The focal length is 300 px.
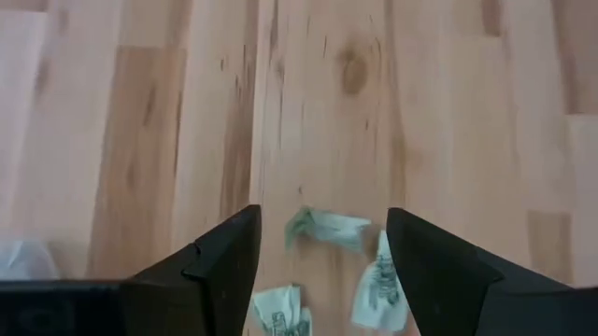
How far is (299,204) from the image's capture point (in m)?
0.196

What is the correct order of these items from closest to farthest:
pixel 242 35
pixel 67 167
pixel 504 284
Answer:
1. pixel 504 284
2. pixel 67 167
3. pixel 242 35

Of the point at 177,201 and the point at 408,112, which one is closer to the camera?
the point at 177,201

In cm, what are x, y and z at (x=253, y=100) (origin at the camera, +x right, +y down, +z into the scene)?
(-3.3, -4.8, 20.7)

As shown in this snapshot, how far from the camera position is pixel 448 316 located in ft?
0.230

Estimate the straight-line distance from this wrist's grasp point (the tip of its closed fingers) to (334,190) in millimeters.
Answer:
92

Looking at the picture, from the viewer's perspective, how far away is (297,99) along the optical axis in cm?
21.1

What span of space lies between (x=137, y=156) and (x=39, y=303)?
0.175 metres

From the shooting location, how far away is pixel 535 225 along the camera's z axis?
212 mm

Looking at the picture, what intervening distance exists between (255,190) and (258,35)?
11.3 centimetres

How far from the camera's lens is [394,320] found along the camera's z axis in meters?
0.184

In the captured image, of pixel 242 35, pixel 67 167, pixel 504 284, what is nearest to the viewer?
pixel 504 284

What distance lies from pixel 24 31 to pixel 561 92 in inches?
15.44

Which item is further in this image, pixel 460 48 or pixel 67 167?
pixel 460 48

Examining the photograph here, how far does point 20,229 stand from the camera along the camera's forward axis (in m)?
0.174

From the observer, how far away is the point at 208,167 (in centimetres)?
19.4

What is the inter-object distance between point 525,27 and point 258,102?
22.9cm

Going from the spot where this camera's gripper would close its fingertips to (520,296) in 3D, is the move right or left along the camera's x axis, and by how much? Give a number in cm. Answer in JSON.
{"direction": "right", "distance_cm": 2.7}

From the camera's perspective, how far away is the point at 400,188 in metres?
0.206

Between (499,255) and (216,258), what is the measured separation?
20.8 cm

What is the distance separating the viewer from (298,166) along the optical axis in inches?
7.92

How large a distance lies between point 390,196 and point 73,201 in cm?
19.9

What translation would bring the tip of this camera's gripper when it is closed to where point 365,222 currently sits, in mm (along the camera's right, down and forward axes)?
(32, 15, 88)

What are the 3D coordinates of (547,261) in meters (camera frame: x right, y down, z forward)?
(0.170, 0.063, 0.207)

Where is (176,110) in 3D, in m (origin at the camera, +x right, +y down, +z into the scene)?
(-0.083, -0.040, 0.200)

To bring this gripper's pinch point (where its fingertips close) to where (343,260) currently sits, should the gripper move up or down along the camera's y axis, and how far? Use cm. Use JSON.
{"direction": "down", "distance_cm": 3.8}

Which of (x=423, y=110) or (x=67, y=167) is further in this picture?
(x=423, y=110)
